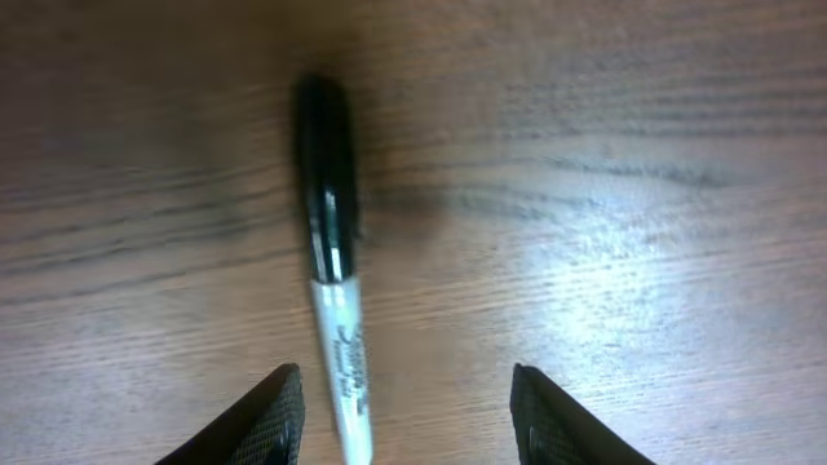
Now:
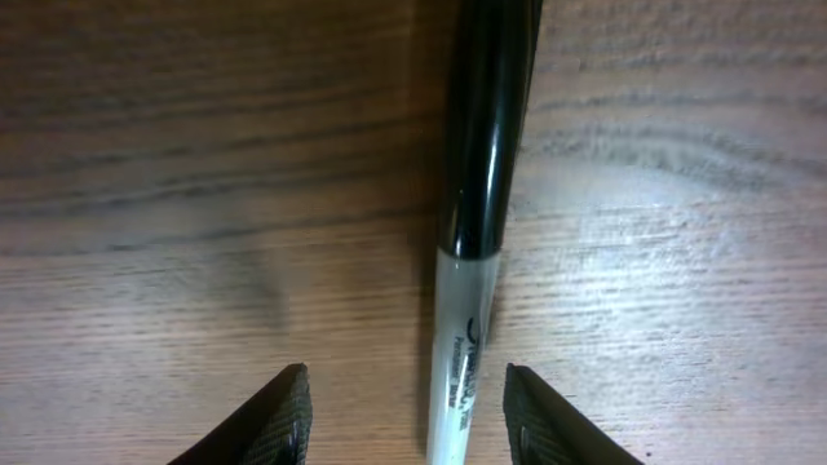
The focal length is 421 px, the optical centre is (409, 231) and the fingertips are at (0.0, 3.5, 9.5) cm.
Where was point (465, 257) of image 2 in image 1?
[330, 283]
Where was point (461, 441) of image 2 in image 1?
[363, 426]
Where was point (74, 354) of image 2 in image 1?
[47, 382]
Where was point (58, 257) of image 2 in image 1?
[32, 304]
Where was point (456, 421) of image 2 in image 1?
[354, 409]
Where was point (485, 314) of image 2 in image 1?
[353, 322]
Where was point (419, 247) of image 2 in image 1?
[306, 276]
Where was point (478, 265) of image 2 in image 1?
[340, 287]
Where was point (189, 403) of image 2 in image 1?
[146, 416]
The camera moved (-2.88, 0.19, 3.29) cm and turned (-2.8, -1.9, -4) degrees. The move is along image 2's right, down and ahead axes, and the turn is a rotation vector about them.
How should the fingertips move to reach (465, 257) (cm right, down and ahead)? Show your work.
Match in image 1: (330, 283)
Lens distortion: small
Without the rotation = (330, 283) rotated by (2.8, 1.9, 4) degrees = (342, 257)
Shift in x = 342 - 465 = -123 px
Pixels from centre = 342 - 409 = -67 px
Depth = (focal length * move right - pixels from centre * move ahead) / shift = (421 * (-2.88) - (-67) * 3.29) / (-123) = (-1212.48 - (-220.43)) / (-123) = -992.05 / (-123) = 8.1 cm
Right of the camera = (x - centre x) * depth / focal length = (465 - 409) * 8.1 / 421 = 1.1 cm
Down from the camera = (y - centre y) * depth / focal length = (257 - 231) * 8.1 / 421 = 0.5 cm
Offset = (right, down, depth) - fingertips = (1.1, 0.5, 8.1) - (0.0, 3.5, 9.5) = (1.1, -3.0, -1.4) cm
Would closing now pinch that exact spot? no
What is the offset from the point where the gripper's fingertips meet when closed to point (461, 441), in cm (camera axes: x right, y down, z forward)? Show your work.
Match in image 1: (363, 426)
Lens distortion: small
Without the rotation = (363, 426) rotated by (2.8, 1.9, 4) degrees = (365, 398)
Shift in x = 365 - 461 = -96 px
Pixels from centre = 365 - 409 = -44 px
Depth = (focal length * move right - pixels from centre * move ahead) / shift = (421 * (-2.88) - (-44) * 3.29) / (-96) = (-1212.48 - (-144.76)) / (-96) = -1067.72 / (-96) = 11.1 cm
Right of the camera = (x - centre x) * depth / focal length = (461 - 409) * 11.1 / 421 = 1.4 cm
Down from the camera = (y - centre y) * depth / focal length = (441 - 231) * 11.1 / 421 = 5.5 cm
Offset = (right, down, depth) - fingertips = (1.4, 5.5, 11.1) - (0.0, 3.5, 9.5) = (1.4, 2.0, 1.6) cm
Would closing now pinch that exact spot? no
